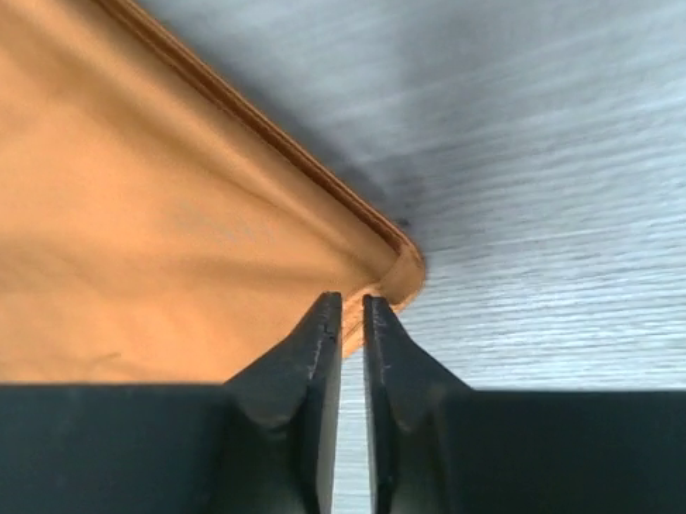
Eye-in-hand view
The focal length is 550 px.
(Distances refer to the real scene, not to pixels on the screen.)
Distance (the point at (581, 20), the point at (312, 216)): 9 centimeters
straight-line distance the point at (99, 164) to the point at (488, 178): 13 centimeters
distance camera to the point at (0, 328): 26 centimeters
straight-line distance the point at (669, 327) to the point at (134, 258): 18 centimeters
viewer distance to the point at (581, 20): 13 centimeters
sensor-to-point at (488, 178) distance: 15 centimeters
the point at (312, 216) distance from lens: 17 centimeters
